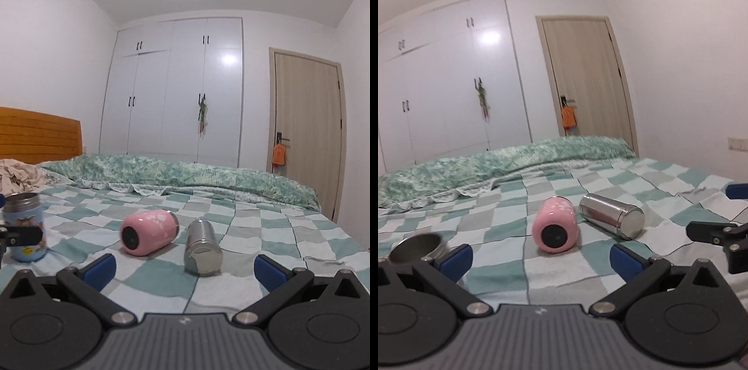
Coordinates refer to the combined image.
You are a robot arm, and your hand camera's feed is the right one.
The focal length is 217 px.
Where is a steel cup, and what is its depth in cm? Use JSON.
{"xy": [613, 216], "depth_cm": 38.3}
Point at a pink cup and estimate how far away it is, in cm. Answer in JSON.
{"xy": [556, 225], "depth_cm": 36.3}
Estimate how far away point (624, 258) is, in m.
0.116
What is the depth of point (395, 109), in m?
1.903
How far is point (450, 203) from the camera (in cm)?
87.5
